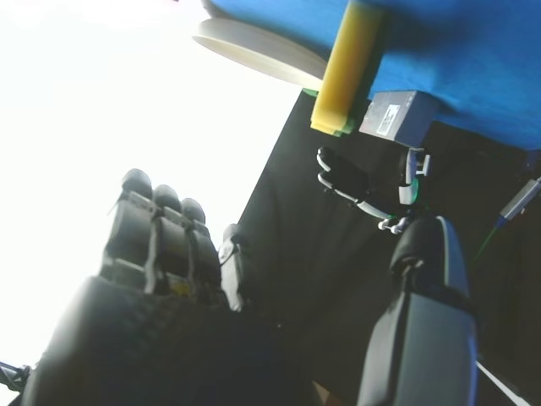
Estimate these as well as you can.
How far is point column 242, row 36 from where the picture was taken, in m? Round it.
Point column 242, row 36 sits about 0.23 meters away.

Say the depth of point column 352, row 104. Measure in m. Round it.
It's about 0.16 meters away.

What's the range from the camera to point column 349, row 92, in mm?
Roughly 160 millimeters from the viewpoint.

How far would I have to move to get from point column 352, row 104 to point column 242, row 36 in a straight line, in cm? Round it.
Approximately 13 centimeters.

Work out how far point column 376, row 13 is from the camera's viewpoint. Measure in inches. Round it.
6 inches.

